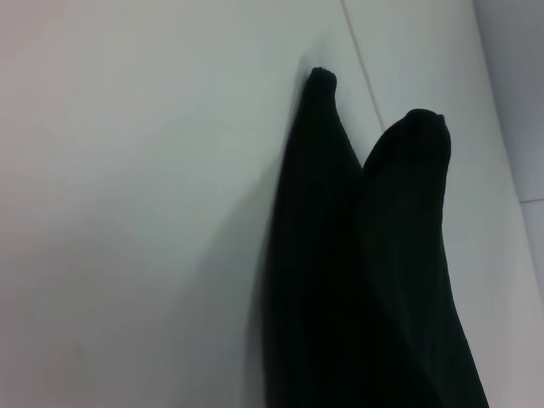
Point x=131, y=117 — depth?
1) 472 millimeters
2) 271 millimeters
3) 822 millimeters
4) 156 millimeters
Answer:
4
I'm trying to tell which is farther from the camera, point x=250, y=101 or point x=64, y=398.
1) point x=64, y=398
2) point x=250, y=101
Answer:
2
What is the true 3D distance from point x=245, y=338 to point x=131, y=117?
1) 150 millimeters
2) 79 millimeters
3) 42 millimeters
Answer:
2
